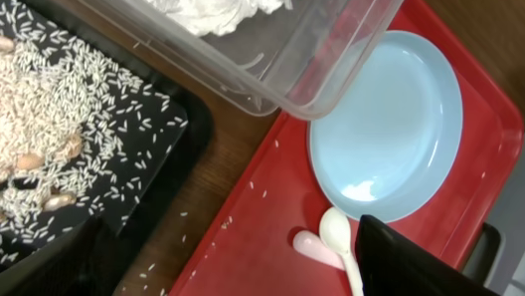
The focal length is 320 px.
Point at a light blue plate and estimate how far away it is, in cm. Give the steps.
Location: (385, 141)
Edges: (334, 203), (450, 65)
Size in the image = √((450 - 334)² + (203 - 65)²) = 180 px
Real size ≈ 18.3 cm
Distance = focal length · real size / size in the image = 320 · 18.3 / 180 = 32.5 cm
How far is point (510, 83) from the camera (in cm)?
39.2
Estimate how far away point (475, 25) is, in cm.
36.1
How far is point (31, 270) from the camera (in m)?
0.062
